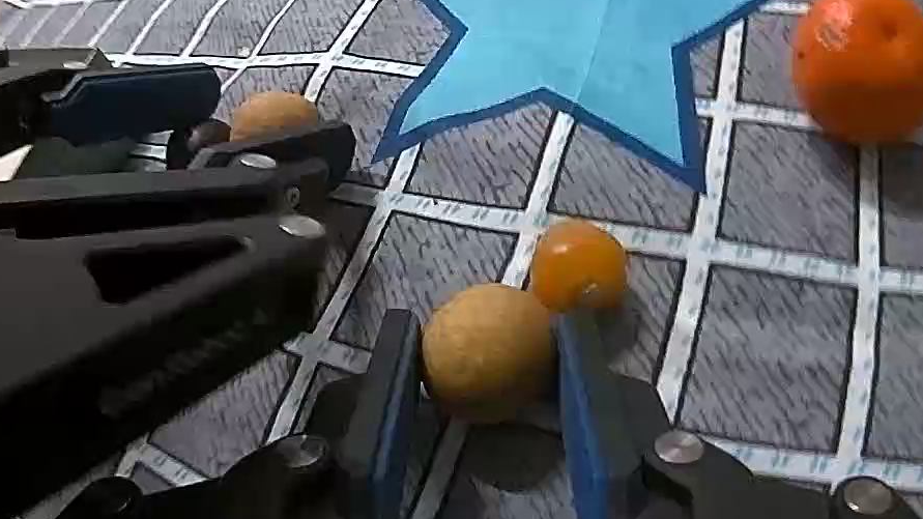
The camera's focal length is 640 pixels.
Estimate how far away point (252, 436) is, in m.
0.131
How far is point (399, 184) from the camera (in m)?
0.164
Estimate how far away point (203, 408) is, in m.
0.138
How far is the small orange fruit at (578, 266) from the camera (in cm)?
12.4
